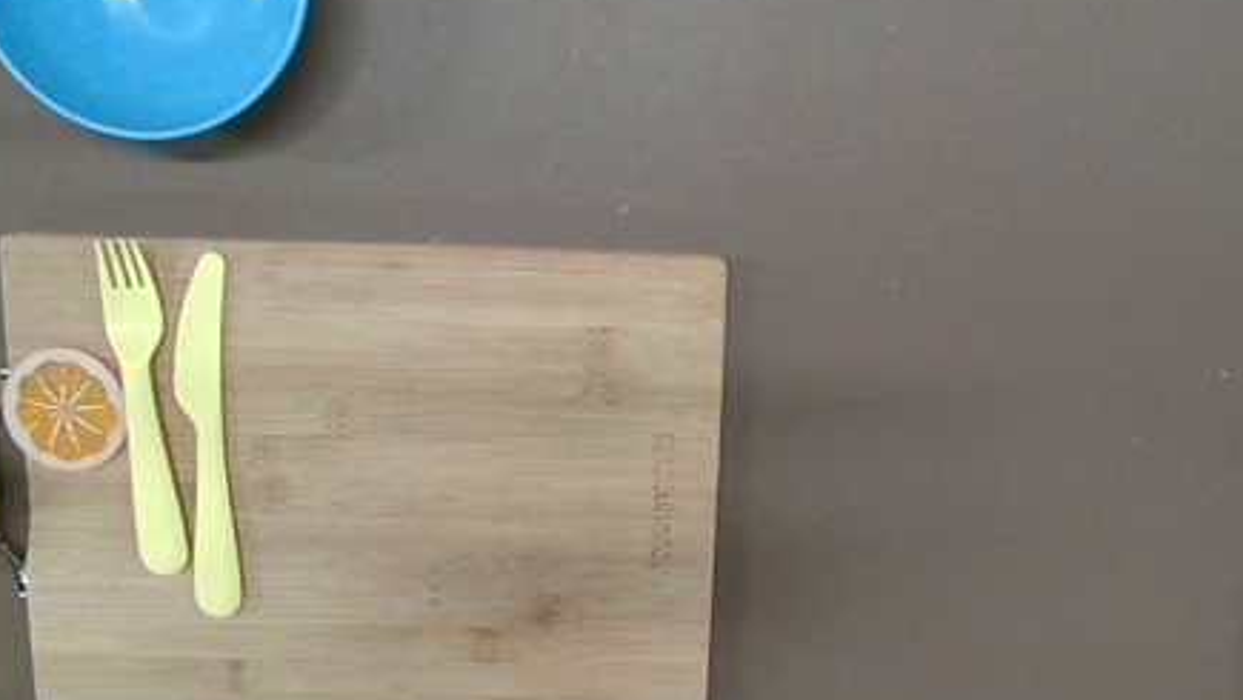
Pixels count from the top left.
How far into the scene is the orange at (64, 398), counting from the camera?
Approx. 501 mm.

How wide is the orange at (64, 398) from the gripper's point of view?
Approx. 54 mm.

